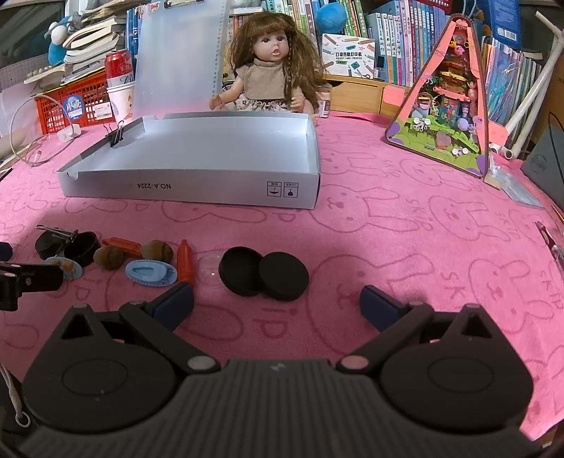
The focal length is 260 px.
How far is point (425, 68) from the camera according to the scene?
11.66 inches

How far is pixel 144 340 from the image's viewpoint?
2.54 inches

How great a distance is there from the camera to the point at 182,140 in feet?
1.211

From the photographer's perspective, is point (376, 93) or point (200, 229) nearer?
point (200, 229)

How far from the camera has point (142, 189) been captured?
231 millimetres

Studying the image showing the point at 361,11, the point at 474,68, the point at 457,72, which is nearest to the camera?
the point at 474,68

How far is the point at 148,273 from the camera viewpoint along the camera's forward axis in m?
0.157

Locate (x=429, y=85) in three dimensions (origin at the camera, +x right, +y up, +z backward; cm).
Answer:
(23.6, 21.8, -32.1)

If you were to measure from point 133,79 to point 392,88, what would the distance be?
21.70 inches

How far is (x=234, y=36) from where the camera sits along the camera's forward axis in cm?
40.9

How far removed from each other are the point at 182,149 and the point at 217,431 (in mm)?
361

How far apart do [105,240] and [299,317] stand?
160 millimetres

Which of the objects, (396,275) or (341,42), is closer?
(396,275)

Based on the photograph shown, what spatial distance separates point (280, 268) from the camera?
163 mm

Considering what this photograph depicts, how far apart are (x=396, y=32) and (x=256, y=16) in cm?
30.9

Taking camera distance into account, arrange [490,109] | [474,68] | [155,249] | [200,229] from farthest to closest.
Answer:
[490,109] > [474,68] > [200,229] > [155,249]

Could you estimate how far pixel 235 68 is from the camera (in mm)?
460

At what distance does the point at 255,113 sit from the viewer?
40.0 centimetres

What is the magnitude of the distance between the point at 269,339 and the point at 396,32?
63.0 cm

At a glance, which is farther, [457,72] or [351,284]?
[457,72]

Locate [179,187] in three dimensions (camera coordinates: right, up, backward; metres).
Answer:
(-0.091, 0.034, -0.229)

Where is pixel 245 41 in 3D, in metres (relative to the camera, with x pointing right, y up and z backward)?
(-0.060, 0.338, -0.398)

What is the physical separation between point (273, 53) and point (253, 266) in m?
0.416
